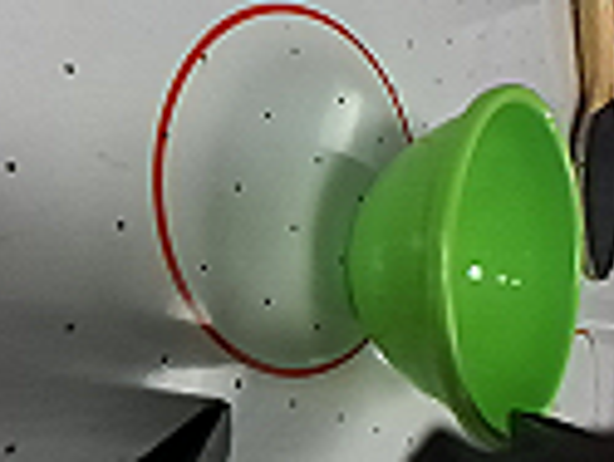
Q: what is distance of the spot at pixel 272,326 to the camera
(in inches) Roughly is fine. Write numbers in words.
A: five inches
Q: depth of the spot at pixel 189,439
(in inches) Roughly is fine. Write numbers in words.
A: three inches
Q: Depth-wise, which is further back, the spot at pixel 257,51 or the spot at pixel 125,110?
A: the spot at pixel 257,51
